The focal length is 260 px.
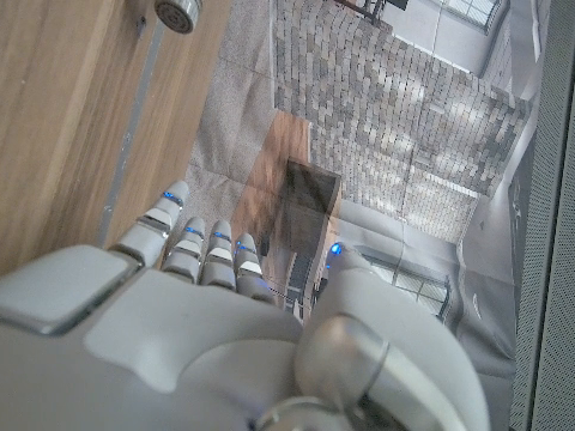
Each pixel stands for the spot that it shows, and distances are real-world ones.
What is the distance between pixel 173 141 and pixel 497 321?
0.791 m

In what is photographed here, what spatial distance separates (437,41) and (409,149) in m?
0.288

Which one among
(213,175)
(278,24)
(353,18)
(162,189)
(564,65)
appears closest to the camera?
(162,189)

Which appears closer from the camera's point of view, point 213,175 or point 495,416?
point 213,175

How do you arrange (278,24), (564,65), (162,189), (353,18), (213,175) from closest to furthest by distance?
(162,189) → (213,175) → (278,24) → (353,18) → (564,65)

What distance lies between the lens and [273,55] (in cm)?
59.1

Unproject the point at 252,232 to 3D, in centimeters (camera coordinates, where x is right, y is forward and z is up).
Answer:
(-7.3, 53.8, -3.3)

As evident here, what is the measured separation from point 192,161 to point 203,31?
0.211 metres

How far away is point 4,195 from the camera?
0.123 meters

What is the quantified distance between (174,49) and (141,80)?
0.277 ft

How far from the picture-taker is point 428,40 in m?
0.704

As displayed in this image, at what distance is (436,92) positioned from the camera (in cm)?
69.0

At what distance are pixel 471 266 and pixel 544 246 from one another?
3.414 feet

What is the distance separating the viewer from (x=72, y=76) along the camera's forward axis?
151 mm

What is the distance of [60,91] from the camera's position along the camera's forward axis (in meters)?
0.145

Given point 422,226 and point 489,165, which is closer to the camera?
point 422,226

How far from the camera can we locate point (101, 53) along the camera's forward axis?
0.566ft

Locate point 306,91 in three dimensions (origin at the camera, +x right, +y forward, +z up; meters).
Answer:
(0.039, 0.599, 0.253)

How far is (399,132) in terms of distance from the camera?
25.56 inches

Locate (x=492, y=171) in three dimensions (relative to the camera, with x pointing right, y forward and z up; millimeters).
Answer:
(514, 704, 100)

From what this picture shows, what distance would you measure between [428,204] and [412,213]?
0.048 metres

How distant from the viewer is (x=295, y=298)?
0.546 meters

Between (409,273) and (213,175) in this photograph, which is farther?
(409,273)
